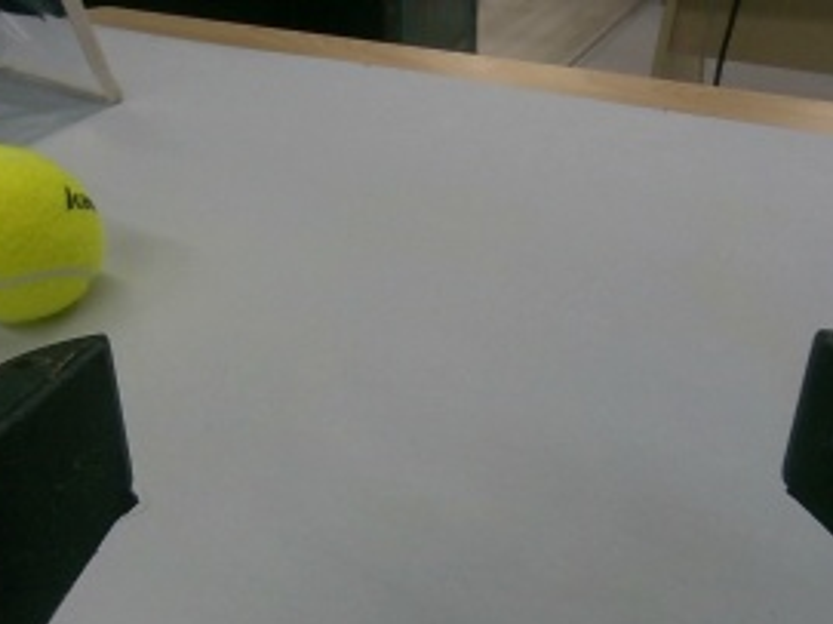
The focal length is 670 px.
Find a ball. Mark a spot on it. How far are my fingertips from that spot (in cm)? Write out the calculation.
Where the fingertips would meet: pixel (460, 407), depth ≈ 11.2 cm
Ball: pixel (1, 232), depth ≈ 23.0 cm
Ahead = object depth - fingertip depth = 23.0 - 11.2 = 11.8 cm
Right of the fingertips ≈ -15.0 cm
Down from the fingertips ≈ -5.4 cm
Distance = √(ahead² + right² + down²) = √(11.8² + (-15.0)² + (-5.4)²) = 19.8 cm
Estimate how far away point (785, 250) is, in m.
0.275
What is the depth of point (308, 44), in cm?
53.3
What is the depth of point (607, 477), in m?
0.198
